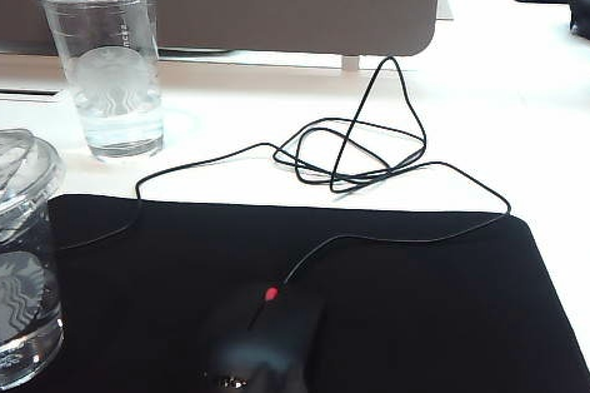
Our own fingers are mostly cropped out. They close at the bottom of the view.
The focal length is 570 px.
How far must the arm move sideways so the gripper is aligned with the taller cup at [98, 5]?
175 mm to the left
If the end effector travels 100 mm straight along where it's pointed, does it stop short of the taller cup at [98, 5]? Answer yes or no.
yes
